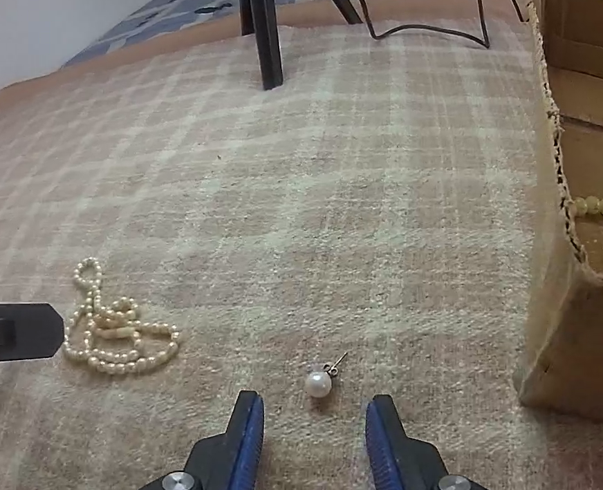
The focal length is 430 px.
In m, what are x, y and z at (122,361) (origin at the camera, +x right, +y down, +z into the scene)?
(-0.071, 0.045, 0.154)

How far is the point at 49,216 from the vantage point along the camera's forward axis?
0.807ft

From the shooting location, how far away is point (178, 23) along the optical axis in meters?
0.563

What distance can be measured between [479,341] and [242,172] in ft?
0.483

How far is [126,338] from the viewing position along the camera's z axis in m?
0.162

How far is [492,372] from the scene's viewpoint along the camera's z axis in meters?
0.122

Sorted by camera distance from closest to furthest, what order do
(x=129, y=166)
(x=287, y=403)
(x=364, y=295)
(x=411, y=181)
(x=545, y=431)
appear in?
(x=545, y=431)
(x=287, y=403)
(x=364, y=295)
(x=411, y=181)
(x=129, y=166)

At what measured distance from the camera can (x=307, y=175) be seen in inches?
8.24

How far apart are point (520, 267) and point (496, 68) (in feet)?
0.602

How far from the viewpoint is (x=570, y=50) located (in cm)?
23.1

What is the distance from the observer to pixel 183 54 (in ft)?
1.290

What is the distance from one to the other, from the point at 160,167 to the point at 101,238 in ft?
0.192

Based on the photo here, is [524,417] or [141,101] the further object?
[141,101]

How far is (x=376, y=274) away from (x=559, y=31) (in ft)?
0.749

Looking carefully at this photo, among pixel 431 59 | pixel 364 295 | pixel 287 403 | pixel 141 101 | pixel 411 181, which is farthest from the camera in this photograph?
pixel 141 101

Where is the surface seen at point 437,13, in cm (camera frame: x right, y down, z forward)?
(12.8, -22.6, 35.3)

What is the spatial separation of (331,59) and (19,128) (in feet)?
1.175

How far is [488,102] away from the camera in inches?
9.04

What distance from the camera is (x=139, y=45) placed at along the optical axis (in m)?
0.471

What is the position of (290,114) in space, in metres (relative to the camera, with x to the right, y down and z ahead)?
(-0.007, -0.081, 0.256)

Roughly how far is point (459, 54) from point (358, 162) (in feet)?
0.504

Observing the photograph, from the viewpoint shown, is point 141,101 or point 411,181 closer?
point 411,181

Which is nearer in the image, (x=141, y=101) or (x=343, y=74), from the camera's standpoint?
(x=343, y=74)
